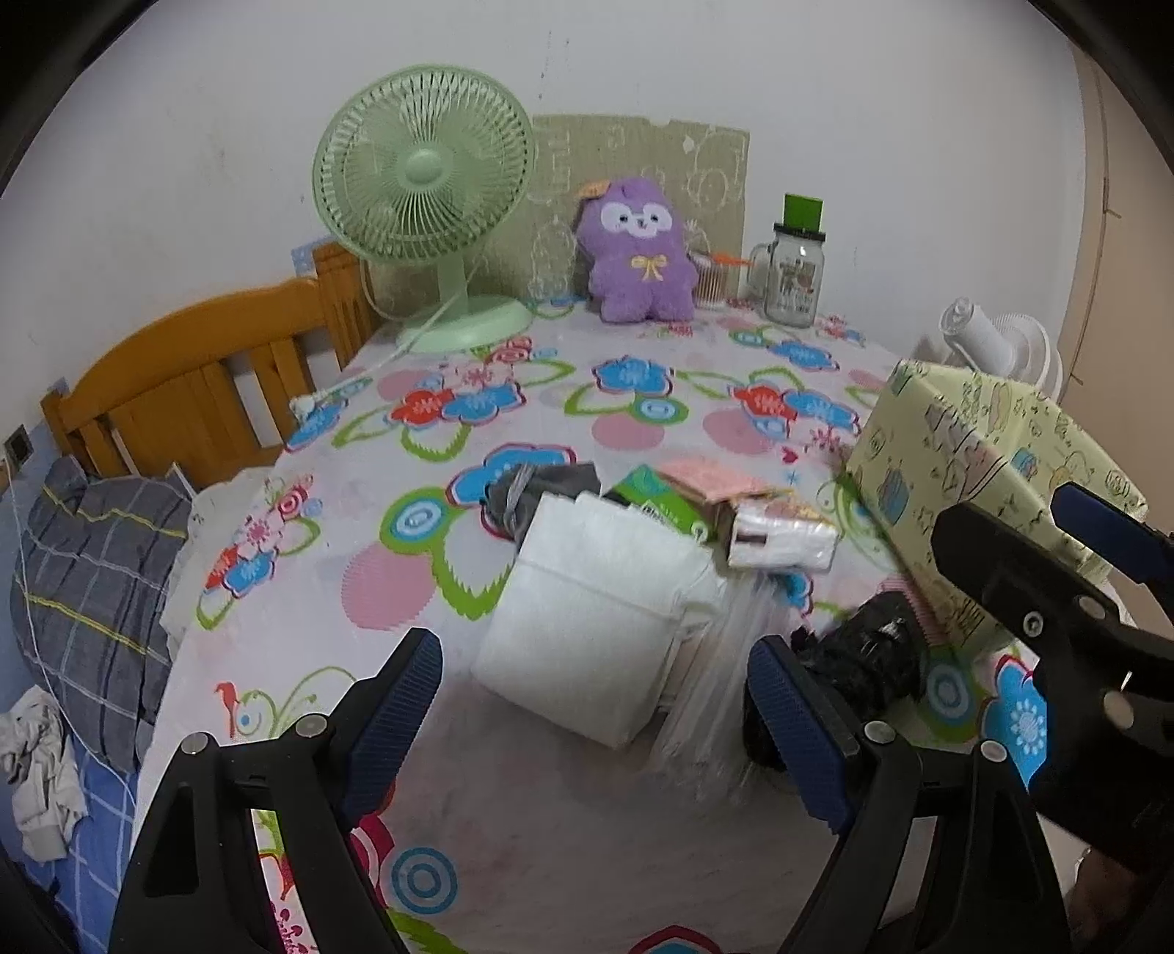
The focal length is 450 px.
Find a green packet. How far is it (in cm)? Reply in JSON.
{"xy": [642, 488], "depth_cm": 22.5}
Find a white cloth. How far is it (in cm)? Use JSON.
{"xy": [585, 634], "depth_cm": 16.2}
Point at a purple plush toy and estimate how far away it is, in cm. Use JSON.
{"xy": [642, 269], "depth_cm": 48.6}
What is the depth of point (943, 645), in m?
0.184
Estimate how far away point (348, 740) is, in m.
0.066
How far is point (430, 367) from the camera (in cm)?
44.1
